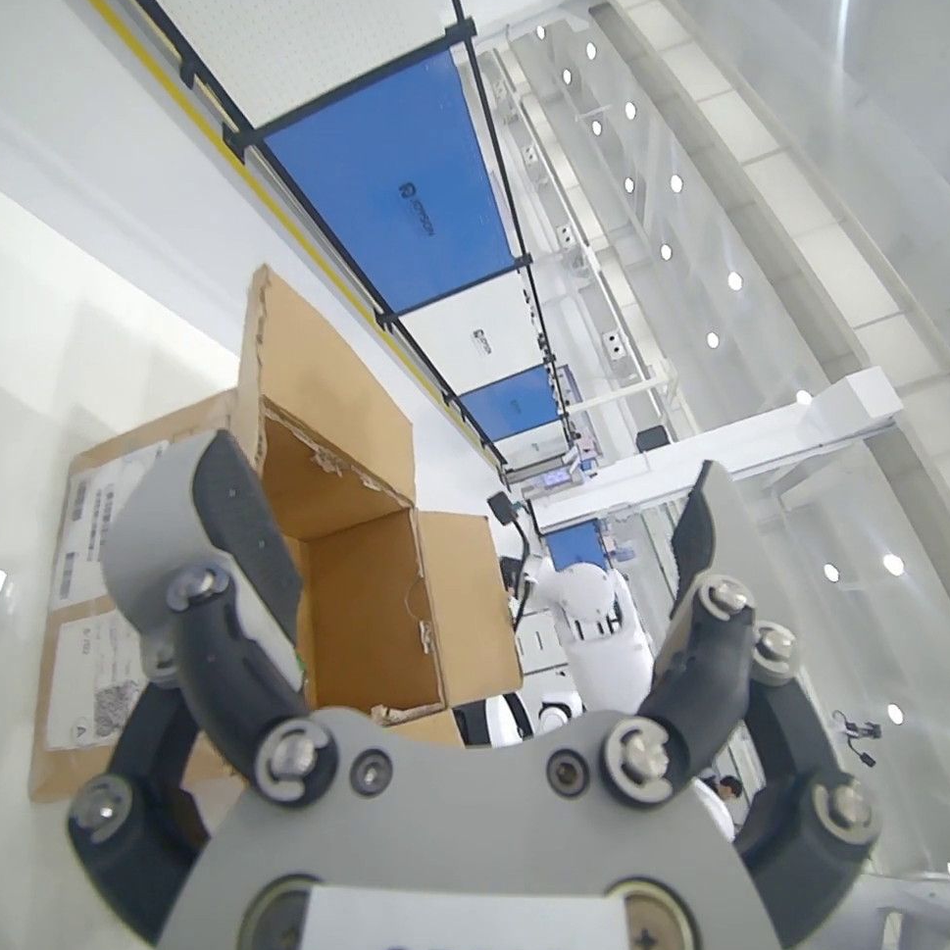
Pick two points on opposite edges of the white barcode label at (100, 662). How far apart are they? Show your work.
Physical size ~ 7.6 cm
Opposite edges: (90, 746), (107, 613)
Size in the image = sqrt((107 - 90)**2 + (746 - 613)**2) = 134 px
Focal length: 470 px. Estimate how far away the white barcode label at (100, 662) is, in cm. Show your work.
Distance = focal length * physical size / size in the image = 470 * 7.6 / 134 = 26.7 cm
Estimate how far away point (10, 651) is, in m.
0.272
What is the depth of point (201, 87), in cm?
190.6
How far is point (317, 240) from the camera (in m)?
2.663
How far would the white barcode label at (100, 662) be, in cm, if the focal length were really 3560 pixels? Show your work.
Distance = focal length * physical size / size in the image = 3560 * 7.6 / 134 = 201.9 cm
